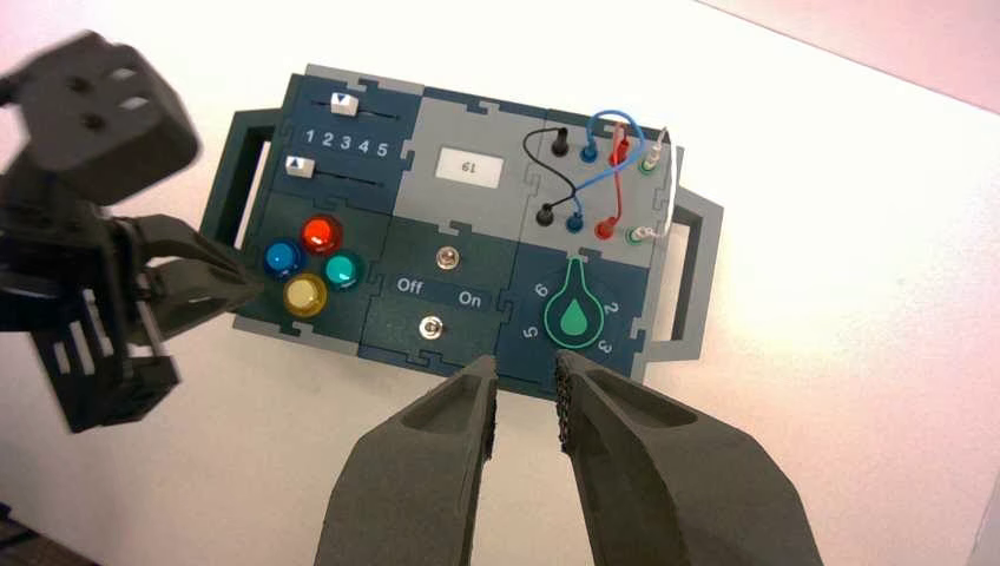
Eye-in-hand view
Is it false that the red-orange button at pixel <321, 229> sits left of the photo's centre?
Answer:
No
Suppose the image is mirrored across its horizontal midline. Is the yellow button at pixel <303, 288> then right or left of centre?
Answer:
Left
